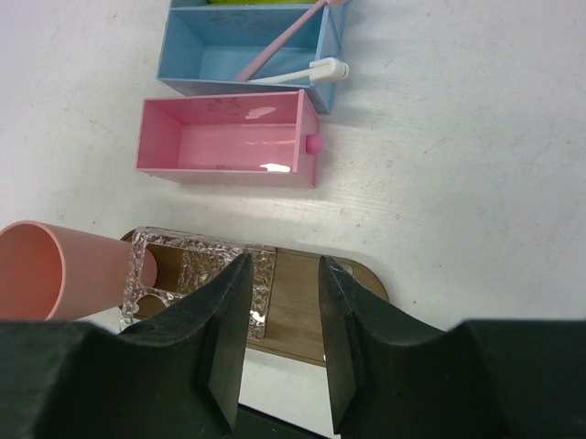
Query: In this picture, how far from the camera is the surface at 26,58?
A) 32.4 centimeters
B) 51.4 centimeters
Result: B
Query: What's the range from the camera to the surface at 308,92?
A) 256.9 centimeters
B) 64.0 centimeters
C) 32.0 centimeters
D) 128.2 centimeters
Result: C
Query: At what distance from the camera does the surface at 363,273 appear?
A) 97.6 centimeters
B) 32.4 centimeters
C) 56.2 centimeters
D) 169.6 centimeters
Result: B
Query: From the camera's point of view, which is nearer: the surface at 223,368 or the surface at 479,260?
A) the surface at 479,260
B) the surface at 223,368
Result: B
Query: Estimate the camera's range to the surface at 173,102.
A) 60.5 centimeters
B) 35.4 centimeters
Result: B
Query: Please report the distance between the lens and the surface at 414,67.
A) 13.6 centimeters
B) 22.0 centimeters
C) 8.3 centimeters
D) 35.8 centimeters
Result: D
